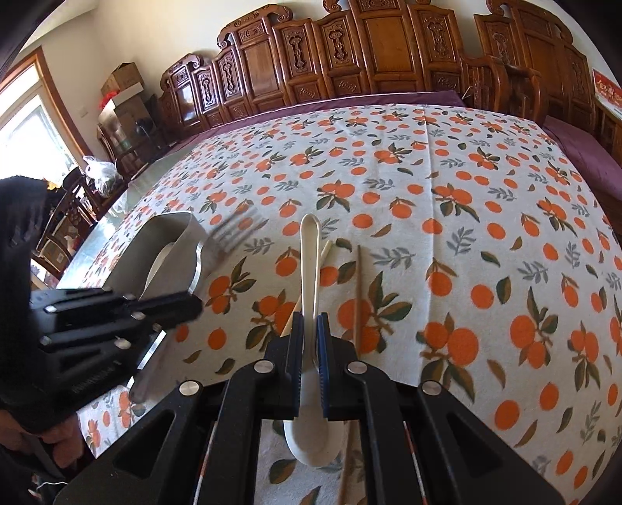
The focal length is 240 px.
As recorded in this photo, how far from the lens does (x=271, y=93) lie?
1096mm

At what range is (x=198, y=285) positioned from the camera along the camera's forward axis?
0.804 ft

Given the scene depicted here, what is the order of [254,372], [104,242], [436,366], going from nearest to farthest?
[254,372] < [436,366] < [104,242]

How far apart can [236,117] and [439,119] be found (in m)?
1.340

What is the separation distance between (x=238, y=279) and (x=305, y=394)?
156 millimetres

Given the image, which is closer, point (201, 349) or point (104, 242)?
point (201, 349)

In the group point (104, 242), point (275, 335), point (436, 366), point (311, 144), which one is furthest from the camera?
point (104, 242)

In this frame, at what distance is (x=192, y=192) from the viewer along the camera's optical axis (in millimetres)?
419

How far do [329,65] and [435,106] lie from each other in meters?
0.809

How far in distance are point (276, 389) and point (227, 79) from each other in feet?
5.417

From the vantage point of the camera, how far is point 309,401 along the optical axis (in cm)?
9.8

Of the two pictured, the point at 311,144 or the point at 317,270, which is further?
the point at 311,144

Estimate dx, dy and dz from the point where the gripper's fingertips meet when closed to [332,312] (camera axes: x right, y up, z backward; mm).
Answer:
(16, -3, -52)

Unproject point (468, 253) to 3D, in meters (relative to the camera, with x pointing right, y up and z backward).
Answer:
(0.138, 0.008, -0.175)

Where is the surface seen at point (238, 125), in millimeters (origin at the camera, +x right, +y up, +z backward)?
(-398, 764, -1135)

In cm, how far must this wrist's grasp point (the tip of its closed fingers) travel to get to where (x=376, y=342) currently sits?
5.7

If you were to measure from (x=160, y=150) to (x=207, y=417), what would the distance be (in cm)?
207.3

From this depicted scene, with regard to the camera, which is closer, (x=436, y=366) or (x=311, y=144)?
(x=436, y=366)

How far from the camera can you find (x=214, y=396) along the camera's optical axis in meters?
0.068

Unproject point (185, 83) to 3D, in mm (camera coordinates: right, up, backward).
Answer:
(-906, 1305, -1199)

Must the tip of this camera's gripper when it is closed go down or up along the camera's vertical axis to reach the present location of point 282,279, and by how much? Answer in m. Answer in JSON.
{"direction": "up", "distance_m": 0.021}

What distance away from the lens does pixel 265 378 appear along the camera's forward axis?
0.237 ft

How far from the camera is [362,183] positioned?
274mm

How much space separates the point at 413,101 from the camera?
709 mm

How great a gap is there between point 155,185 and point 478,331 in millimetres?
776

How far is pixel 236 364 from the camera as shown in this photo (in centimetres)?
17.5

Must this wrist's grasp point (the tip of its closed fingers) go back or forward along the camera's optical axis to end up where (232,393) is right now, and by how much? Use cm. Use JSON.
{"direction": "back", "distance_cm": 6.6}
